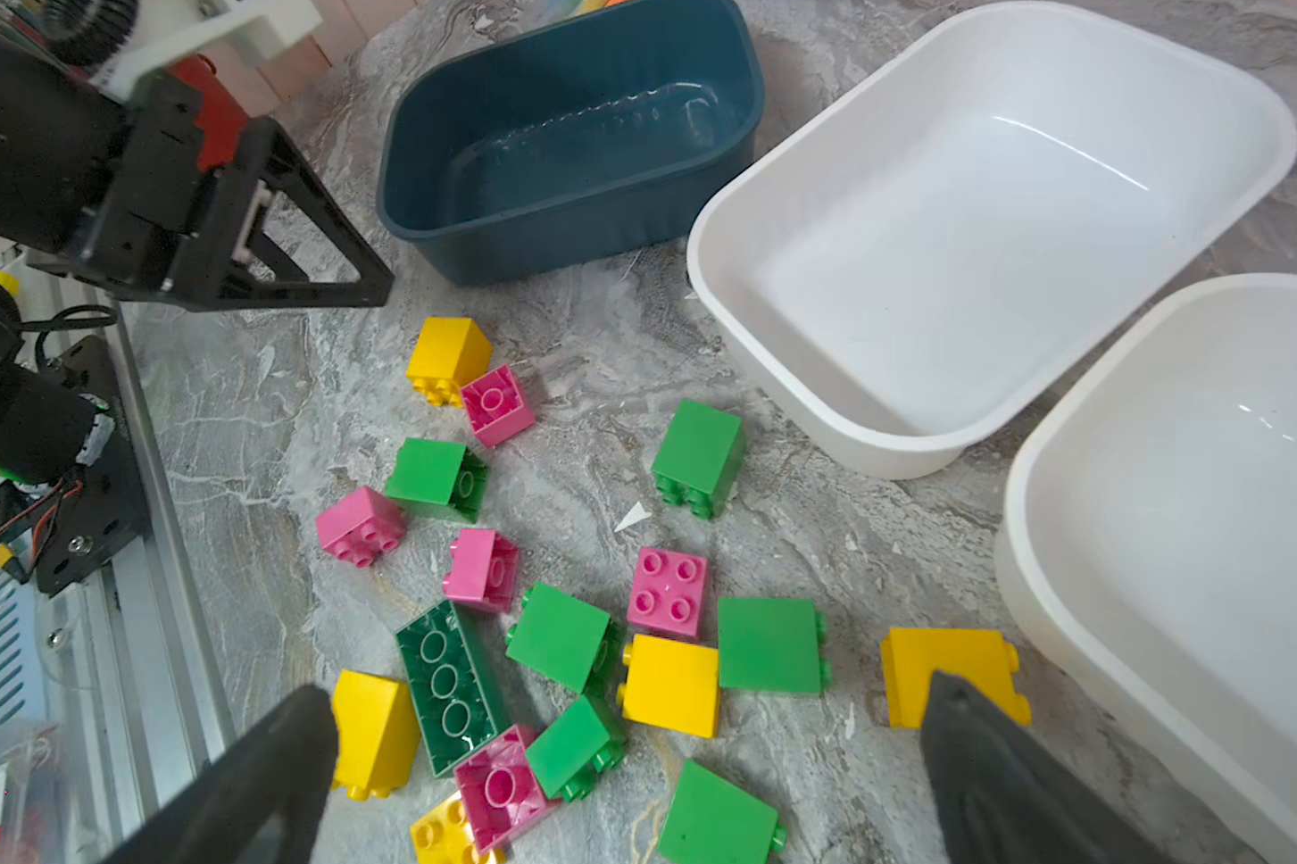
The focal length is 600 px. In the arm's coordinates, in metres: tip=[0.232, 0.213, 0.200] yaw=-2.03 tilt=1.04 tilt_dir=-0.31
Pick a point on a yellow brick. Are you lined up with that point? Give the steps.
Yellow brick: at (372, 702)
Spot straight below the gripper: (725, 746)
Gap right in the image ≈ -0.149 m
Gap up in the image ≈ 0.018 m
Image right, in the arm's axes = (cos(yaw), sin(yaw)) = (cos(-2.03), sin(-2.03)) = (-0.443, -0.896)
Image up, in the arm's axes = (-sin(yaw), cos(yaw)) = (0.896, -0.443)
Move = gap right × image right + gap up × image up = -0.149 × (-0.443, -0.896) + 0.018 × (0.896, -0.443) = (0.082, 0.126) m
Target = tip + move = (0.232, 0.213) + (0.082, 0.126) = (0.314, 0.339) m
Distance to move = √(0.082² + 0.126²) = 0.150 m
Lined up (within 0.02 m)? 0.150 ≥ 0.02, so no
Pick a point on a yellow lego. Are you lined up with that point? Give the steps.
Yellow lego: at (670, 694)
Spot straight below the gripper: (725, 746)
Gap right in the image ≈ -0.020 m
Gap up in the image ≈ 0.018 m
Image right, in the arm's axes = (cos(yaw), sin(yaw)) = (cos(-2.03), sin(-2.03)) = (-0.443, -0.896)
Image up, in the arm's axes = (-sin(yaw), cos(yaw)) = (0.896, -0.443)
Move = gap right × image right + gap up × image up = -0.020 × (-0.443, -0.896) + 0.018 × (0.896, -0.443) = (0.025, 0.010) m
Target = tip + move = (0.232, 0.213) + (0.025, 0.010) = (0.257, 0.223) m
Distance to move = √(0.025² + 0.010²) = 0.027 m
Lined up (within 0.02 m)? 0.027 ≥ 0.02, so no
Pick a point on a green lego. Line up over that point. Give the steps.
Green lego: at (724, 833)
Spot straight below the gripper: (725, 746)
Gap right in the image ≈ -0.001 m
Gap up in the image ≈ -0.026 m
Image right, in the arm's axes = (cos(yaw), sin(yaw)) = (cos(-2.03), sin(-2.03)) = (-0.443, -0.896)
Image up, in the arm's axes = (-sin(yaw), cos(yaw)) = (0.896, -0.443)
Move = gap right × image right + gap up × image up = -0.001 × (-0.443, -0.896) + (-0.026) × (0.896, -0.443) = (-0.023, 0.012) m
Target = tip + move = (0.232, 0.213) + (-0.023, 0.012) = (0.209, 0.225) m
Distance to move = √((-0.023)² + 0.012²) = 0.026 m
Lined up already (within 0.02 m)? 0.026 ≥ 0.02, so no
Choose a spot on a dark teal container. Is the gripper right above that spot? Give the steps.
Dark teal container: at (569, 141)
Spot straight below the gripper: (725, 746)
Gap right in the image ≈ -0.080 m
Gap up in the image ≈ 0.369 m
Image right, in the arm's axes = (cos(yaw), sin(yaw)) = (cos(-2.03), sin(-2.03)) = (-0.443, -0.896)
Image up, in the arm's axes = (-sin(yaw), cos(yaw)) = (0.896, -0.443)
Move = gap right × image right + gap up × image up = -0.080 × (-0.443, -0.896) + 0.369 × (0.896, -0.443) = (0.366, -0.092) m
Target = tip + move = (0.232, 0.213) + (0.366, -0.092) = (0.598, 0.121) m
Distance to move = √(0.366² + (-0.092)²) = 0.377 m
Lined up (within 0.02 m)? 0.377 ≥ 0.02, so no
